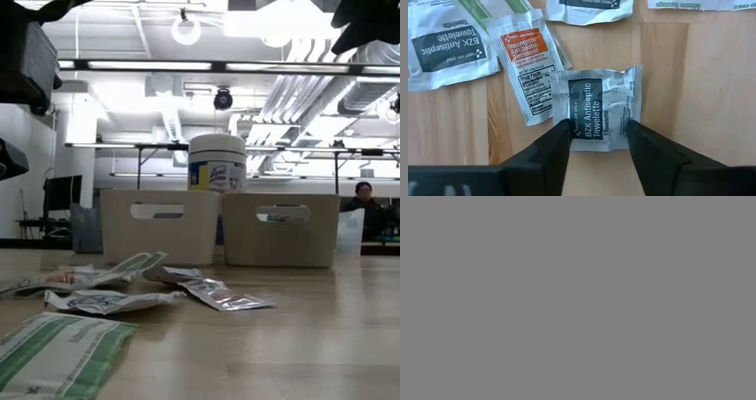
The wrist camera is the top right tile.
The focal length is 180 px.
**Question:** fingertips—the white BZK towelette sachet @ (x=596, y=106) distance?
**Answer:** I'd put it at 1.7 centimeters.

